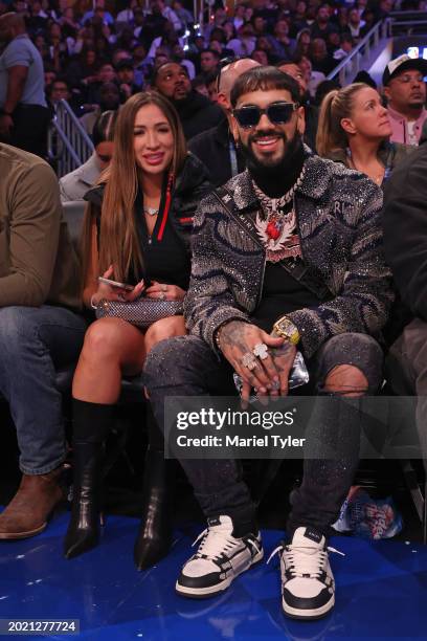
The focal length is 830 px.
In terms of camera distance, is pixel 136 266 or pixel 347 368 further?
pixel 136 266

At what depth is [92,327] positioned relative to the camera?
8.82 ft

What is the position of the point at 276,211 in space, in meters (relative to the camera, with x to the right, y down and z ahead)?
(0.20, -0.35, 2.64)

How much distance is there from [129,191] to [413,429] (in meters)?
1.32

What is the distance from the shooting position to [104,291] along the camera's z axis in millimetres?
2916

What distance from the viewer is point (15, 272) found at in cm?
290

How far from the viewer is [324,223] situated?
2580 mm

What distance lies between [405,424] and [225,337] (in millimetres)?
596

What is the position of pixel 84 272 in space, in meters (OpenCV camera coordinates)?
(-0.49, -0.18, 3.12)

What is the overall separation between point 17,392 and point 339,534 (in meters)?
1.15

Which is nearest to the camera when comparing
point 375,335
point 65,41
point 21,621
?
point 21,621

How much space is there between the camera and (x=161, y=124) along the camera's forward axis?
3.04 metres

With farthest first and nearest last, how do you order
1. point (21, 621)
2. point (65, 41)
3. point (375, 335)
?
point (65, 41) → point (375, 335) → point (21, 621)

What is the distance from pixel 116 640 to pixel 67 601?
27 centimetres

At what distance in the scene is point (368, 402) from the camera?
232 centimetres

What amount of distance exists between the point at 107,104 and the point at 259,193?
6.63 m

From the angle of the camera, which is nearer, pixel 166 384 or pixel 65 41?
pixel 166 384

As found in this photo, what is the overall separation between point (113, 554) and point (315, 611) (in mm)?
726

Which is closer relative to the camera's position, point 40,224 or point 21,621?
point 21,621

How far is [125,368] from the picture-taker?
2768 millimetres

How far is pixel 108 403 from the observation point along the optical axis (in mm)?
2666

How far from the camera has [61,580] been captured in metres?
2.40

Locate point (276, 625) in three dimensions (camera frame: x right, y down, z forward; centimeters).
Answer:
(16, 78, 212)
